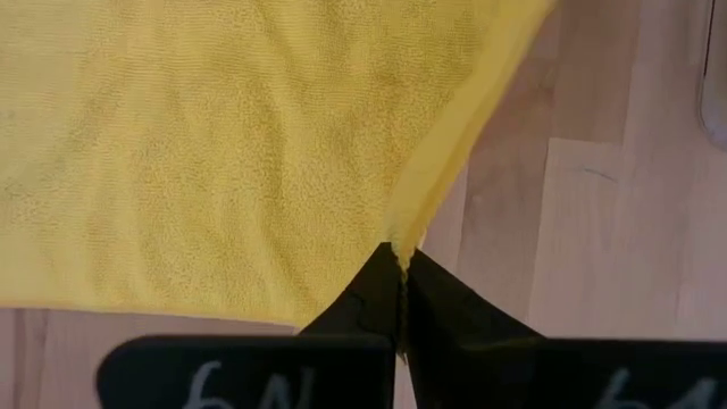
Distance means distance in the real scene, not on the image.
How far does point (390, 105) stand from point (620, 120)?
0.143 metres

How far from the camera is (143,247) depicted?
0.707ft

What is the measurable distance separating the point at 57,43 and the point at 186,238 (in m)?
0.134

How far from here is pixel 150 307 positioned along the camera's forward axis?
0.217 meters

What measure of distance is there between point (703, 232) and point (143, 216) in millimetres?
342

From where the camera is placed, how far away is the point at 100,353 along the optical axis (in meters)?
0.218

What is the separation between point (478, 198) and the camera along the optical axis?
223 mm

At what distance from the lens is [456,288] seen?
0.079 metres

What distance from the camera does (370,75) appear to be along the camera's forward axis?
0.714ft

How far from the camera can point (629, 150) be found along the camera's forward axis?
22.6 centimetres

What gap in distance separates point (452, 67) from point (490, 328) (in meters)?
0.191

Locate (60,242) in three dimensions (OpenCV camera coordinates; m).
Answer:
(-0.177, 0.023, 0.214)

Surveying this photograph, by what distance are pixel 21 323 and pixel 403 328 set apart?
0.248m

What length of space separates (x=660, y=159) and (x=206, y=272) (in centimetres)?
28.5

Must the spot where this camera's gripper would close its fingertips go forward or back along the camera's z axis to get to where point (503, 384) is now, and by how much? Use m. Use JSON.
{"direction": "back", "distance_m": 0.064}

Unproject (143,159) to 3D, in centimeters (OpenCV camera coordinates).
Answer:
(-12.8, -2.6, 21.4)

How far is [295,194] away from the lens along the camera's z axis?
8.58 inches

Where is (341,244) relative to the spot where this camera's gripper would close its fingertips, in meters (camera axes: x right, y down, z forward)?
(-0.023, 0.006, 0.111)

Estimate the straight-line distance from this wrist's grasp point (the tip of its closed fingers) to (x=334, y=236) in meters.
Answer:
0.114

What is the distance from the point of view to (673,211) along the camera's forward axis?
228 mm

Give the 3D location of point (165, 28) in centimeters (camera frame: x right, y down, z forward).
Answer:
(-11.5, -10.2, 21.2)

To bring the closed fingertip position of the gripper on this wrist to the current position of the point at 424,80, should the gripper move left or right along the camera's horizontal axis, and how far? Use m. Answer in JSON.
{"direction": "right", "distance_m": 0.026}
